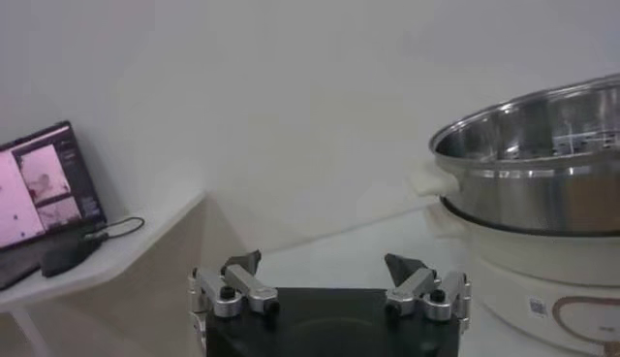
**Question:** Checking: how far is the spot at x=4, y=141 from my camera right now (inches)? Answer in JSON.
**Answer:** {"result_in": 30.7}

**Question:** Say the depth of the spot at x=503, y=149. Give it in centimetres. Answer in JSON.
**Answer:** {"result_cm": 48.8}

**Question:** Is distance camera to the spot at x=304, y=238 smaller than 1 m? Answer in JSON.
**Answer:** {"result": true}

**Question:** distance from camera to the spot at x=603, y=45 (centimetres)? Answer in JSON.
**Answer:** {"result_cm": 61.1}

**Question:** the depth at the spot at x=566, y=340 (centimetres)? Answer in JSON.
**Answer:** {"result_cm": 33.1}

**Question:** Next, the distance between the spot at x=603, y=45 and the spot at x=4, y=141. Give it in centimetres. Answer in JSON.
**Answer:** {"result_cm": 134.3}

